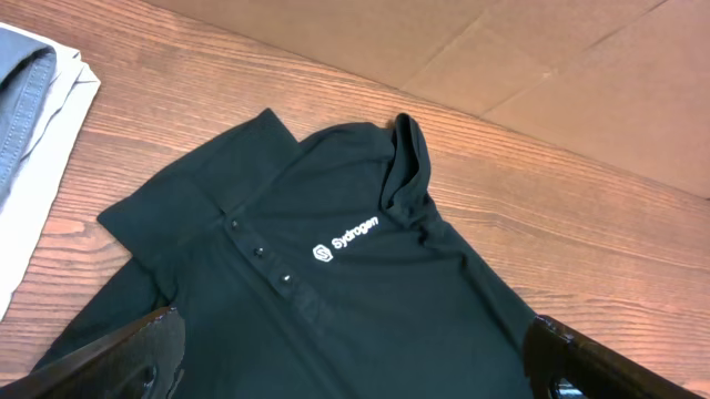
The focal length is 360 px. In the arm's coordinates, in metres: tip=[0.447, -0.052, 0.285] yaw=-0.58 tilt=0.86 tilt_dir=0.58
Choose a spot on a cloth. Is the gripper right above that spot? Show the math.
Cloth: at (341, 300)
Where the gripper would land: (228, 319)
Offset right in the image: about 0.118 m
Offset up in the image: about 0.021 m
Image right, in the arm's axes = (cos(yaw), sin(yaw)) = (cos(-0.58), sin(-0.58)) = (0.836, -0.548)
Image up, in the arm's axes = (-sin(yaw), cos(yaw)) = (0.548, 0.836)
Move = offset right * image right + offset up * image up = 0.118 * (0.836, -0.548) + 0.021 * (0.548, 0.836) = (0.110, -0.047) m
New position = tip + move = (0.447, -0.052) + (0.110, -0.047) = (0.557, -0.099) m
Length of the move = sqrt(0.110^2 + (-0.047)^2) = 0.120 m
Lined up (within 0.02 m)? 0.120 >= 0.02, so no
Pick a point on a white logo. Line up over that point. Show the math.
White logo: at (322, 253)
Where the gripper would land: (228, 319)
Offset right in the image: about 0.093 m
Offset up in the image: about 0.072 m
Image right, in the arm's axes = (cos(yaw), sin(yaw)) = (cos(-0.58), sin(-0.58)) = (0.836, -0.548)
Image up, in the arm's axes = (-sin(yaw), cos(yaw)) = (0.548, 0.836)
Move = offset right * image right + offset up * image up = 0.093 * (0.836, -0.548) + 0.072 * (0.548, 0.836) = (0.117, 0.009) m
New position = tip + move = (0.447, -0.052) + (0.117, 0.009) = (0.564, -0.043) m
Length of the move = sqrt(0.117^2 + 0.009^2) = 0.117 m
Lined up before the move (within 0.02 m)? 0.117 >= 0.02, so no
